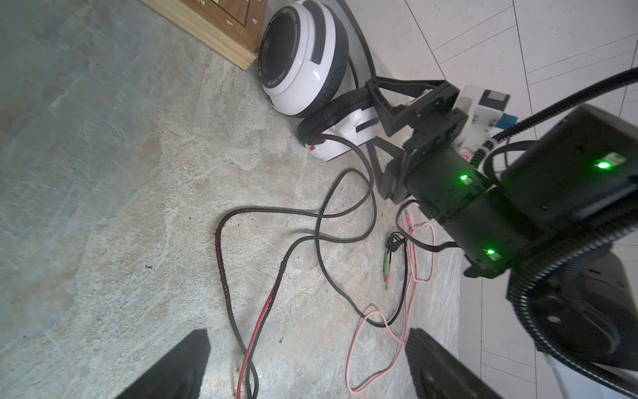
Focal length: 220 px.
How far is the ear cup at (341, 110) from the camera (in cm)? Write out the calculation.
True size ≈ 9.0 cm
Edge pixels: (299, 140), (368, 93)
Size in the image = √((368 − 299)² + (140 − 93)²) = 83 px
Depth = focal length × true size ÷ size in the image = 220 × 9.0 ÷ 83 = 23.9 cm
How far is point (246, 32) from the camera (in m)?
0.218
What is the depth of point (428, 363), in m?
0.079
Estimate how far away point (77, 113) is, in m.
0.160
